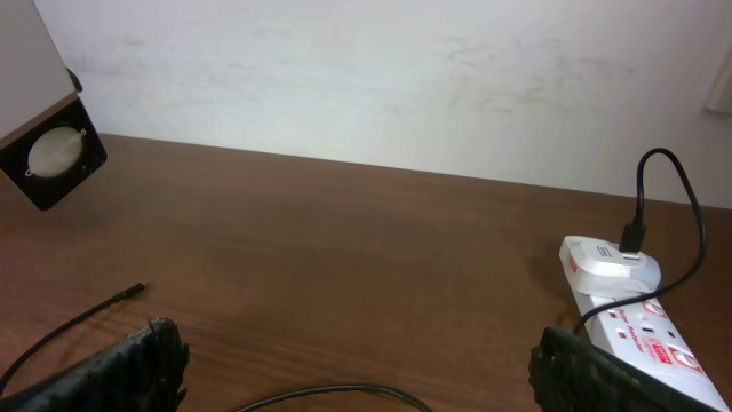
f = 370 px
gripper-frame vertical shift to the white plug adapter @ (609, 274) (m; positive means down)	0.115
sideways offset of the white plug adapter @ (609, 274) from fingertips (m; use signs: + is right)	0.211
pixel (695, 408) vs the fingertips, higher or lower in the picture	lower
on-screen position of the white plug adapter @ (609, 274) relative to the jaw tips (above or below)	above
